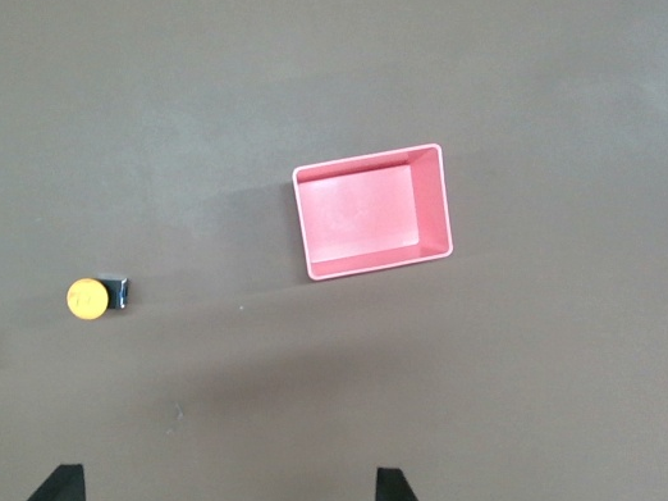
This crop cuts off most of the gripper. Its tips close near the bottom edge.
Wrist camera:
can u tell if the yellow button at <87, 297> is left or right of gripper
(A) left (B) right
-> (A)
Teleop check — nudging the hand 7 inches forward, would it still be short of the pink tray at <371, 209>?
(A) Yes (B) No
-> (A)
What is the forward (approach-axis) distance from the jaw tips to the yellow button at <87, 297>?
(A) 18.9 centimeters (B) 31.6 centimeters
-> (B)
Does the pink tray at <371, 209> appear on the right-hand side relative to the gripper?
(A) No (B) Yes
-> (B)
